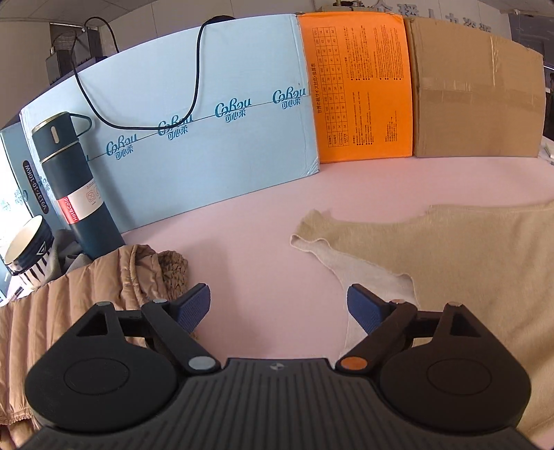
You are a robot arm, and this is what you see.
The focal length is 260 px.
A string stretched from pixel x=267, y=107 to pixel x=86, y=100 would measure 28.3 cm.
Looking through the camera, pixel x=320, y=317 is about 20.9 cm away.
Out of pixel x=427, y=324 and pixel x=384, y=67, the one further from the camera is pixel x=384, y=67.
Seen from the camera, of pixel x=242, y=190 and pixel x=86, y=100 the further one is pixel x=242, y=190.
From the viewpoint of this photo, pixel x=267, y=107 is 37.1 cm away.
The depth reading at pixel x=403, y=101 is 40.8 cm.
